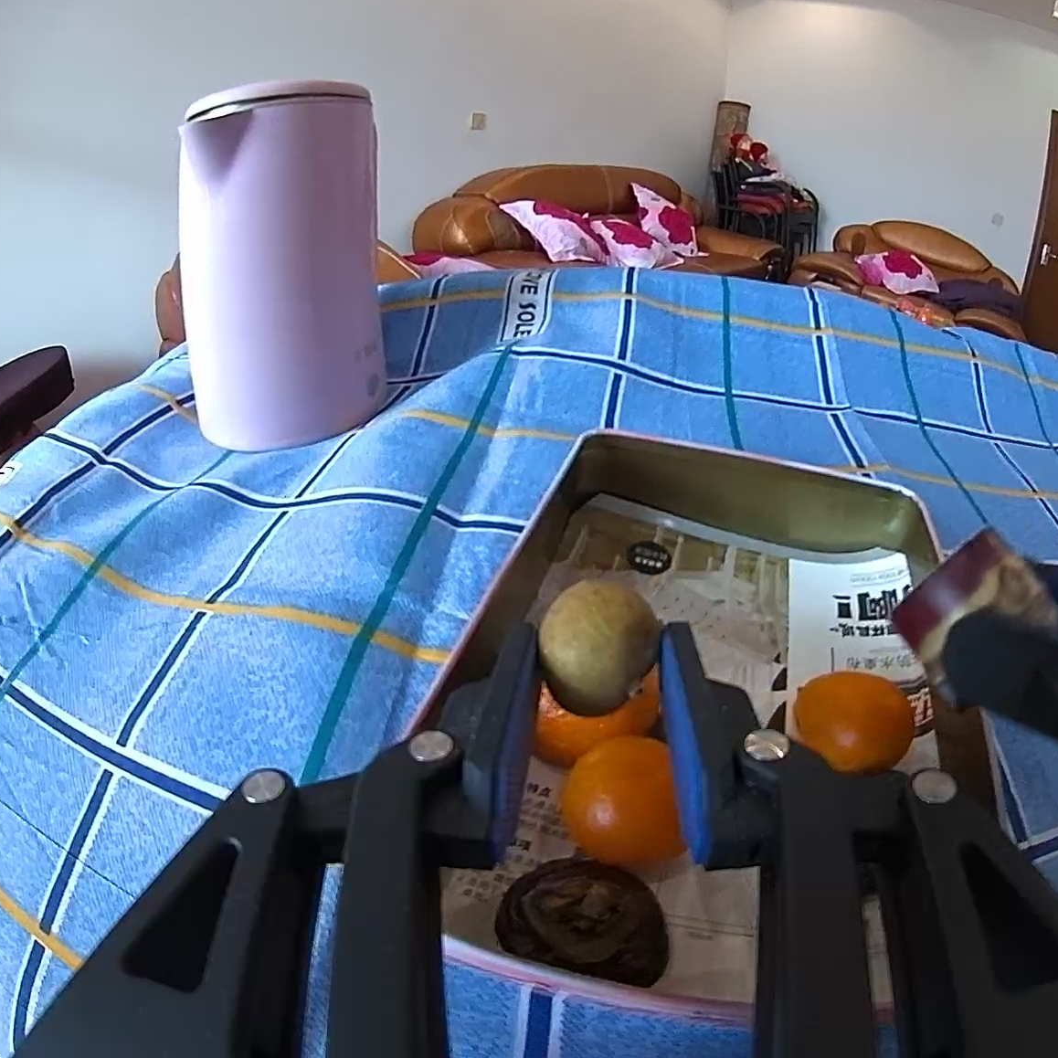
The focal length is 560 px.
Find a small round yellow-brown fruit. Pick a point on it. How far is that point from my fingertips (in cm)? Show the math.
Where the fingertips would meet: at (597, 644), depth ~ 13.1 cm
Small round yellow-brown fruit: at (597, 634), depth ~ 10.7 cm
Ahead = object depth - fingertip depth = 10.7 - 13.1 = -2.4 cm
Right of the fingertips ~ 0.0 cm
Down from the fingertips ~ -0.8 cm
Straight-line distance = sqrt(ahead**2 + right**2 + down**2) = sqrt((-2.4)**2 + 0.0**2 + (-0.8)**2) = 2.5 cm
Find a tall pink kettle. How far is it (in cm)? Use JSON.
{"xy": [277, 164], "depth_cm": 21.6}
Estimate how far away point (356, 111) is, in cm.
23.8
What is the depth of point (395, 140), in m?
1.952
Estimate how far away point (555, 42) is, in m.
2.274
